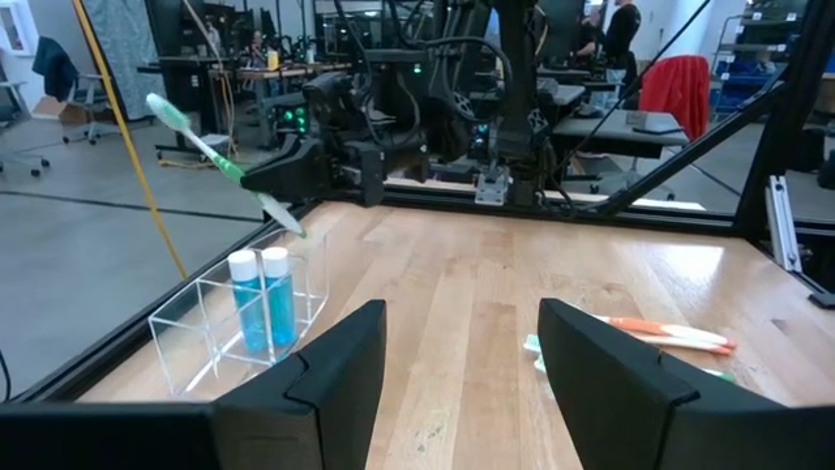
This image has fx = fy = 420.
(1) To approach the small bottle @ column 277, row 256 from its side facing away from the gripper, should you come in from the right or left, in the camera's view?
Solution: Left
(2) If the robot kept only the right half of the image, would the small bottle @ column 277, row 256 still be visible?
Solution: No
